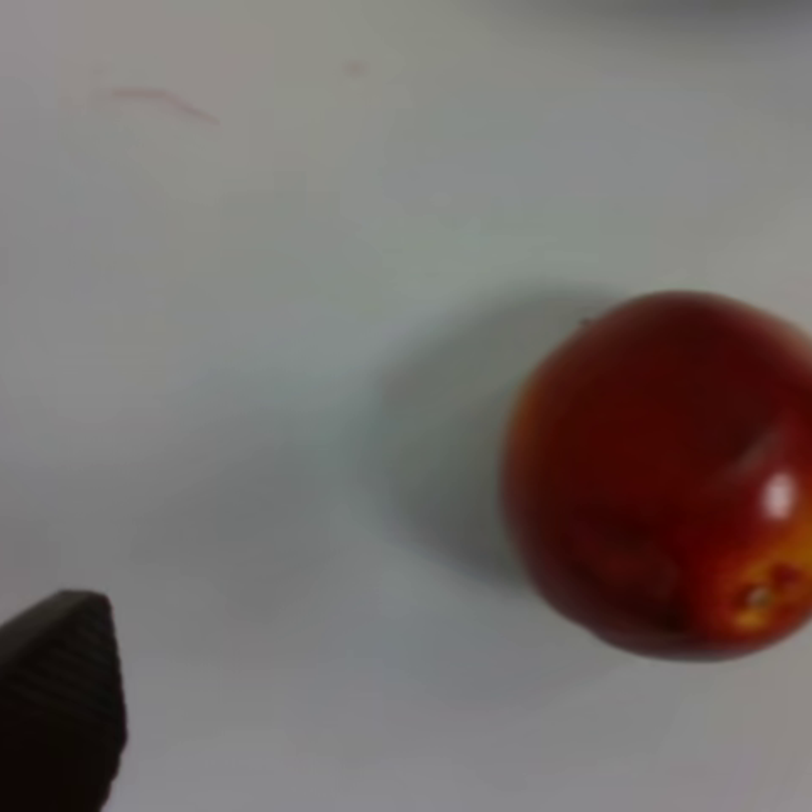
Q1. As viewed from the wrist camera, by how much is the apple above or below the gripper's line?
A1. up 0.3 in

Q2. Right or left: which way to slide the gripper toward the apple?
A2. right

Q3. If the gripper moves 3 in in the direction it points, is it still short of the apple, or not? Write 1 for yes and 0 for no.
A3. 0

